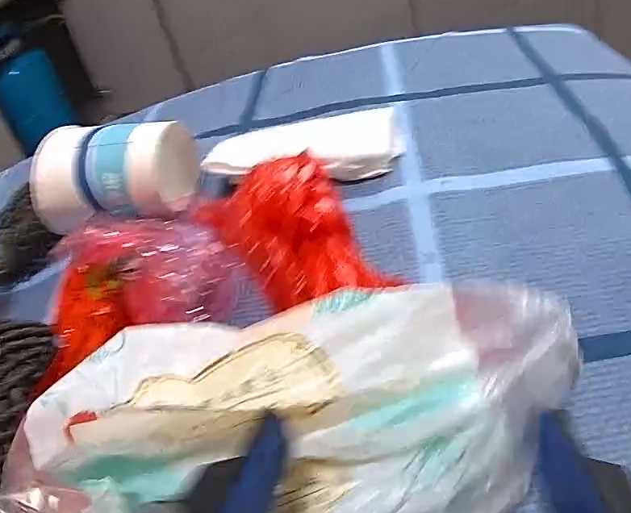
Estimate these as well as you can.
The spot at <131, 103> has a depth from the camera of 6 ft.
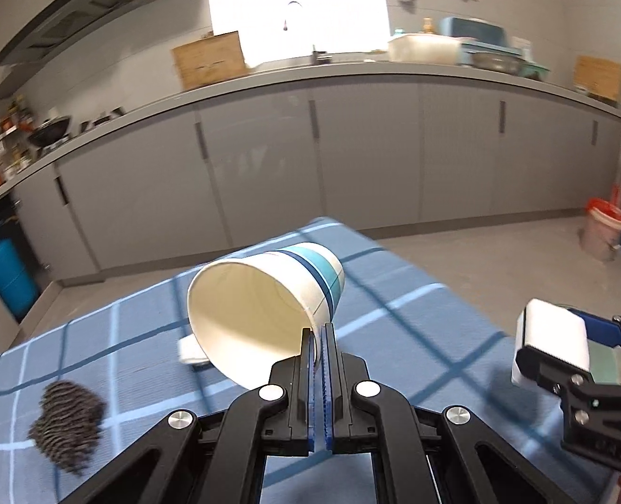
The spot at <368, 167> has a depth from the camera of 4 ft.
